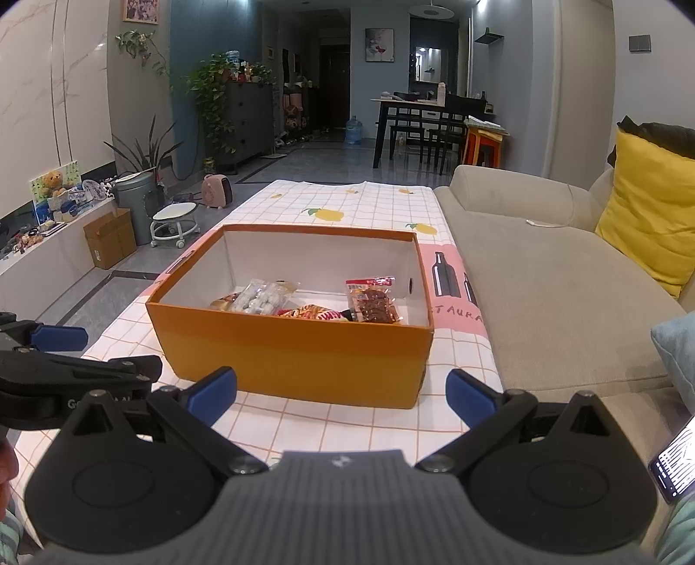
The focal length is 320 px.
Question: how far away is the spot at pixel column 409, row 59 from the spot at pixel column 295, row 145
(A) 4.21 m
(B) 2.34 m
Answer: (B)

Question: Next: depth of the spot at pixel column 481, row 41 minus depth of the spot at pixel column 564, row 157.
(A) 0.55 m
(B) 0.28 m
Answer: (A)

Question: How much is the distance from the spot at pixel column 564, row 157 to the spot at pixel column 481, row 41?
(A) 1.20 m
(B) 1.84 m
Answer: (B)

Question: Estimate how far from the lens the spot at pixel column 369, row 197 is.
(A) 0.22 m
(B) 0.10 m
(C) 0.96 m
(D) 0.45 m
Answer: (C)

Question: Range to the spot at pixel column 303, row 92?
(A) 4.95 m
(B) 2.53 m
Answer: (A)

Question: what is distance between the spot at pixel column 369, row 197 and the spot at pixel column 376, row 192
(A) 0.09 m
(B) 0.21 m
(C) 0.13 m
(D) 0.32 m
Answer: (A)

